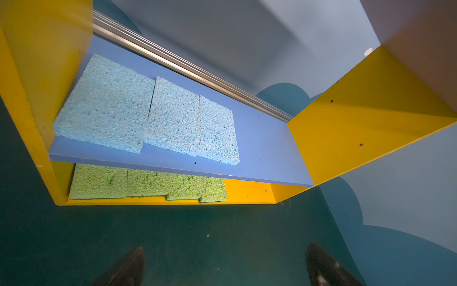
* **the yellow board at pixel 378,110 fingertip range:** 42.3 cm
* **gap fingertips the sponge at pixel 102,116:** 18.0 cm
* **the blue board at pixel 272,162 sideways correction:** right: 10.7 cm
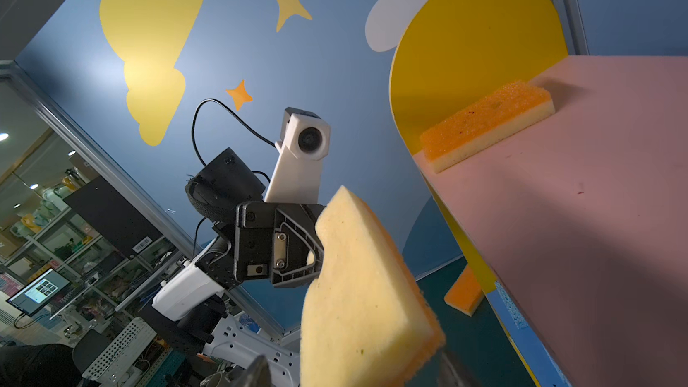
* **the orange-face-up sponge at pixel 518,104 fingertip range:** 26.4 cm
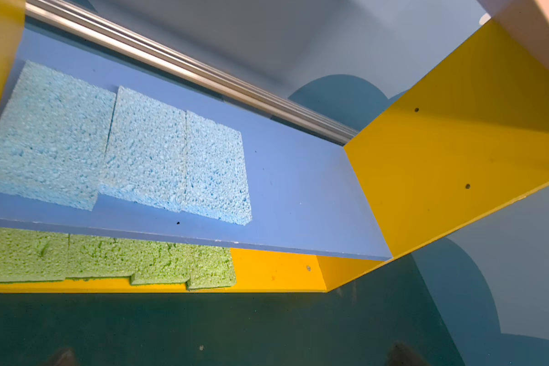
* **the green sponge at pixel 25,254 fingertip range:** 28.5 cm
